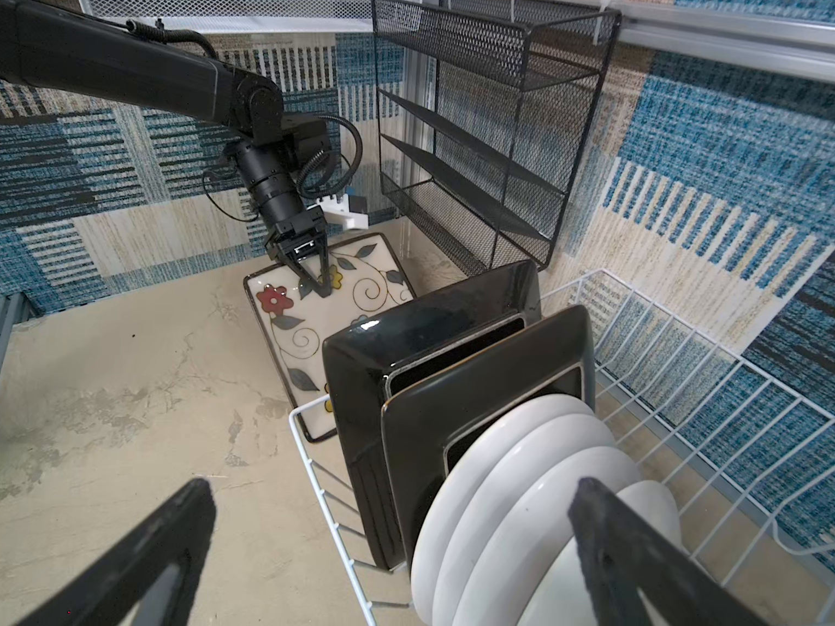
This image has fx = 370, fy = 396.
The remaining forward travel before the fingers are even with the round plate seen at (x=572, y=433) is 12.2 centimeters.
The side of the gripper that the round plate seen at (x=572, y=433) is on is the right.
